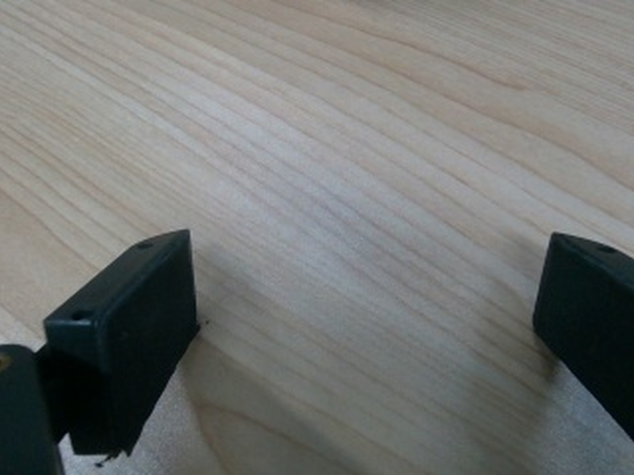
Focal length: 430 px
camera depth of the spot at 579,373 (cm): 7.6
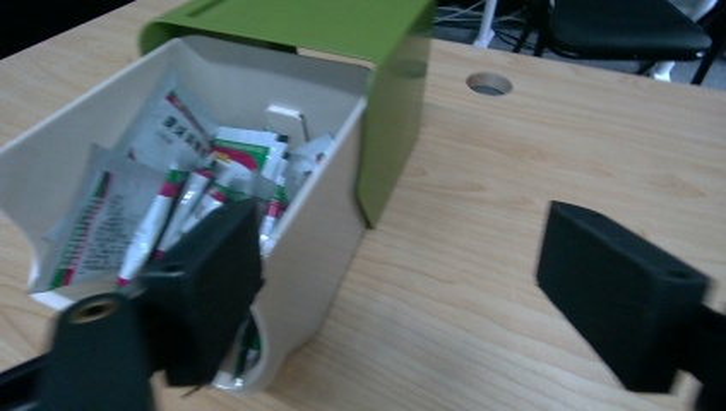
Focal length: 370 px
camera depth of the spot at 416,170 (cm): 31.5
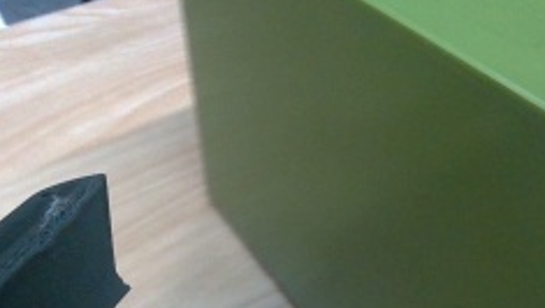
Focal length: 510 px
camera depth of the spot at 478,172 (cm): 8.4
